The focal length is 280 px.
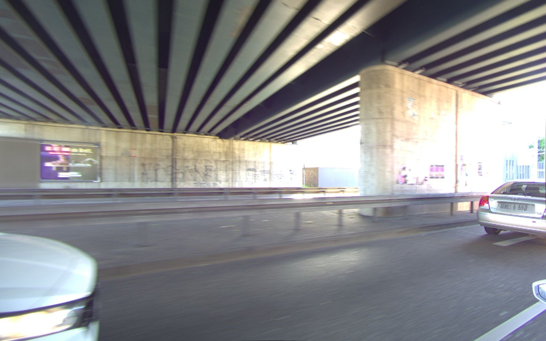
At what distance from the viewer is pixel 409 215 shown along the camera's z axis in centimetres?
880

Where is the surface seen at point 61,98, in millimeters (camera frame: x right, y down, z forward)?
(-11461, -3811, 15055)

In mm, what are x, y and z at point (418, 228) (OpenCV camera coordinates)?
(3826, 1427, 7480)

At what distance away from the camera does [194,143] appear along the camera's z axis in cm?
2531

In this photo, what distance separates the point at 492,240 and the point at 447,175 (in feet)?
16.0

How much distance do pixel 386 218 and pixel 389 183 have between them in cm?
141

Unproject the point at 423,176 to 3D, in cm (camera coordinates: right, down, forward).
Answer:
(525, 14, 994)

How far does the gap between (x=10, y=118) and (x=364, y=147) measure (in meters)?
23.4

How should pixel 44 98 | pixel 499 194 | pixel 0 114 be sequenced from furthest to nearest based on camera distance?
pixel 0 114 > pixel 44 98 > pixel 499 194

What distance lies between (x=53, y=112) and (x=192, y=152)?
32.9 ft

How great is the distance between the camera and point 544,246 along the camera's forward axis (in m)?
5.95

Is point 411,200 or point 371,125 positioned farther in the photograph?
point 371,125

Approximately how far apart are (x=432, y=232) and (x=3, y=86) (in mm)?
18412

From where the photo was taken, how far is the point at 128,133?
22.6 metres

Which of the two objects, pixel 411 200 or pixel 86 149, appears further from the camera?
pixel 86 149

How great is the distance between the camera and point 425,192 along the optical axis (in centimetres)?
854

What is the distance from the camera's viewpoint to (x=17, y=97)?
14.8 meters

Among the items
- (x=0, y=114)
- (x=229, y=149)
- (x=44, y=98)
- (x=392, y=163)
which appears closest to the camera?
(x=392, y=163)

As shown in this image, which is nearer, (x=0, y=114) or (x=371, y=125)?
(x=371, y=125)

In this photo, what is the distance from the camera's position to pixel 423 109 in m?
9.93

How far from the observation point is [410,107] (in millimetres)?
9581

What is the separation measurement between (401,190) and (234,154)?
19.9 metres

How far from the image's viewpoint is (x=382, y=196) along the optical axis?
7510 mm
